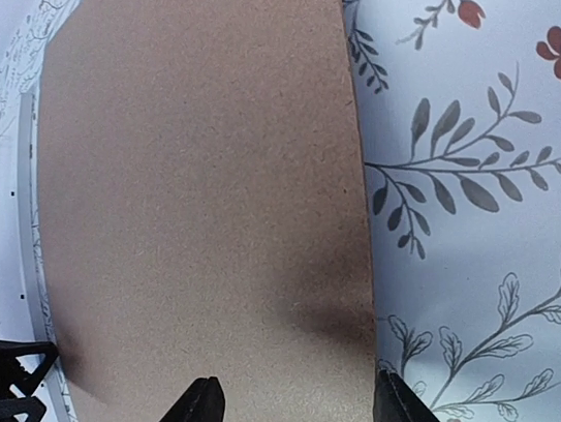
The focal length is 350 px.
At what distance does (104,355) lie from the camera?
21.1 cm

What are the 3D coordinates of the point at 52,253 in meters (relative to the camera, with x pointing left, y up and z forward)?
(0.196, -0.036, 0.258)

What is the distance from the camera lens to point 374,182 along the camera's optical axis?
106 millimetres

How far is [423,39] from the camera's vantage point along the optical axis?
9.5 cm

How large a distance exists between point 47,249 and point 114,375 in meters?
0.135

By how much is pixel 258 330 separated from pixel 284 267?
2.9 cm

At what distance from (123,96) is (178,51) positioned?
0.050 m

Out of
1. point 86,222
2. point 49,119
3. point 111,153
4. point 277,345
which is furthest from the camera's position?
point 49,119

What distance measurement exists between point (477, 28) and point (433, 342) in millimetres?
97

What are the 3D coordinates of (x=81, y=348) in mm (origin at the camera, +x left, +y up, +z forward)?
(160, -109, 237)

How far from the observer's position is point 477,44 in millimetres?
85

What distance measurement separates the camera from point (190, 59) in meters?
0.147

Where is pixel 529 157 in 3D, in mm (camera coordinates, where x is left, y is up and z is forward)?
(-69, 15, 80)

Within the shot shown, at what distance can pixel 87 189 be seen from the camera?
208 mm

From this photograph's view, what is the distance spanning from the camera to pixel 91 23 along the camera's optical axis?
211 mm

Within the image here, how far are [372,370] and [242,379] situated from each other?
59mm

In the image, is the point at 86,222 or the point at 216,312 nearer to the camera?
the point at 216,312

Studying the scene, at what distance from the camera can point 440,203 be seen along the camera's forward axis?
0.095m

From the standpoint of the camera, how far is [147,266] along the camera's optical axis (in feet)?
0.559

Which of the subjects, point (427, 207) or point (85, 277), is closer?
point (427, 207)

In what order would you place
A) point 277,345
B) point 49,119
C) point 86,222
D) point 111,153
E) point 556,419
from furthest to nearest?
point 49,119, point 86,222, point 111,153, point 277,345, point 556,419

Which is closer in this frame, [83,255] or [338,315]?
[338,315]

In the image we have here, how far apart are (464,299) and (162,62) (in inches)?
6.49
